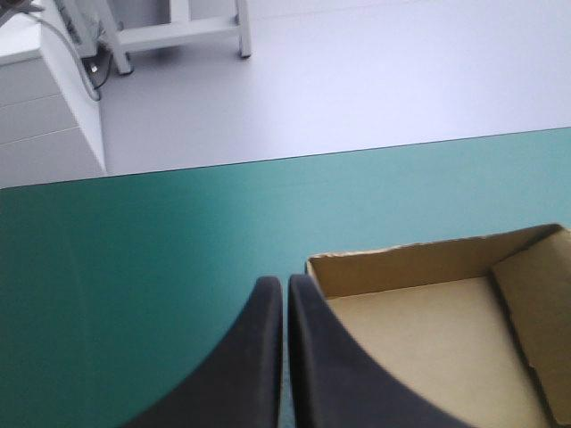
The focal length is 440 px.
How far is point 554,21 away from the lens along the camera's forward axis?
2.32 meters

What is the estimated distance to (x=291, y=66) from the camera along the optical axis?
217.2 centimetres

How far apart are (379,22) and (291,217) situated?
2.05 m

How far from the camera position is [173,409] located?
0.203ft

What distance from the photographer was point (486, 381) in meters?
0.49

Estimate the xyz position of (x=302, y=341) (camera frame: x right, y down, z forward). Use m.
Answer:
(0.004, 0.029, 0.086)

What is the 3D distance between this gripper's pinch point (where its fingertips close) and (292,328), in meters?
0.02

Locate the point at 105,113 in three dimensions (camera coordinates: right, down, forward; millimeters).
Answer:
(-793, -354, 1998)

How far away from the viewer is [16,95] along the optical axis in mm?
1352

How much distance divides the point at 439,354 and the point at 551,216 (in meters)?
0.27

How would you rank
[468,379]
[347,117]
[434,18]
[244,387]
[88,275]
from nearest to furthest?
[244,387], [468,379], [88,275], [347,117], [434,18]

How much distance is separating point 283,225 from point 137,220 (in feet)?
0.69

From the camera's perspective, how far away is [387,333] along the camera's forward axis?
0.52 meters

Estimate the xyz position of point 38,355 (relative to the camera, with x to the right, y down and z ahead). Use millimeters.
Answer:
(-287, 193, 526)

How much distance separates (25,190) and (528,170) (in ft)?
2.49

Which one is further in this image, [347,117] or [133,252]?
[347,117]

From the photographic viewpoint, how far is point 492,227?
2.002 feet

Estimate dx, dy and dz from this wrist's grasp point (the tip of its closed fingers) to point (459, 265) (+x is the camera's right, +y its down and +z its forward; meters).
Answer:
(0.209, 0.056, 0.408)

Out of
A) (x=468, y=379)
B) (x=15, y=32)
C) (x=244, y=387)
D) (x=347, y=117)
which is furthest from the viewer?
(x=347, y=117)

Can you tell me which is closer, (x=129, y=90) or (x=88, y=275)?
(x=88, y=275)

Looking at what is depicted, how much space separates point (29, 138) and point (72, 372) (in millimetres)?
1192

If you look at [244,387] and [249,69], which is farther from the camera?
[249,69]

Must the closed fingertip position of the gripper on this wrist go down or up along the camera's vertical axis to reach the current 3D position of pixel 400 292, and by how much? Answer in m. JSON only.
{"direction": "down", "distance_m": 0.095}

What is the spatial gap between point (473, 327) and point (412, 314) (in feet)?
0.23

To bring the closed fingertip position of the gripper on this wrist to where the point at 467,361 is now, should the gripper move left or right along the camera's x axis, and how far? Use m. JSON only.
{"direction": "right", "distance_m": 0.208}

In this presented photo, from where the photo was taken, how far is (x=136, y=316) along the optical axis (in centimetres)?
55.0

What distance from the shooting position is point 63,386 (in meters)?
0.50
